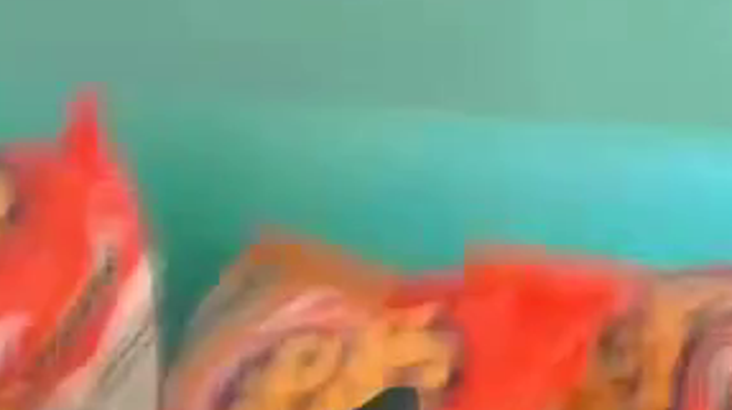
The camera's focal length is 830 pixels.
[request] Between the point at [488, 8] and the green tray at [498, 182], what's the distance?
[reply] roughly 10.9 cm
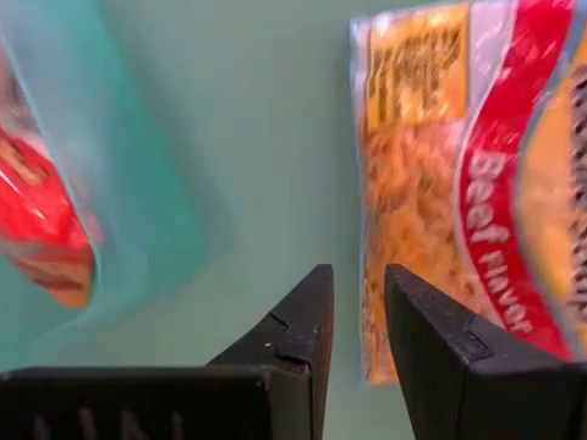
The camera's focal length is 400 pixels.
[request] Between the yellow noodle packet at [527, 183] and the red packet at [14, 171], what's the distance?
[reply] roughly 17.5 cm
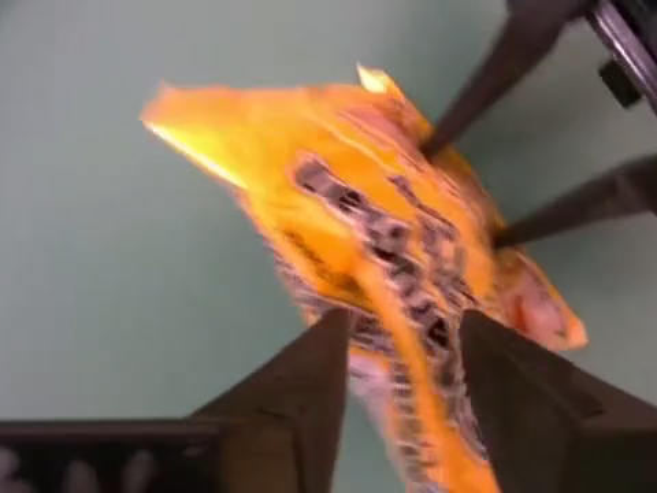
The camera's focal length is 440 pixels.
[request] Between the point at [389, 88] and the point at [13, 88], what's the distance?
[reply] roughly 13.2 cm
